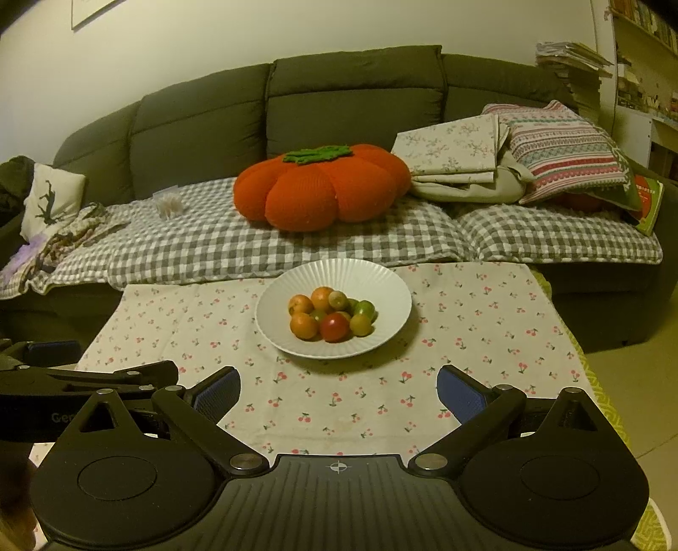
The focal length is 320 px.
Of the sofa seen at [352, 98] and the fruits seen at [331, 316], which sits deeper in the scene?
The sofa

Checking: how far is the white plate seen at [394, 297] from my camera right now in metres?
0.433 meters

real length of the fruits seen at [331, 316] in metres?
0.115 meters

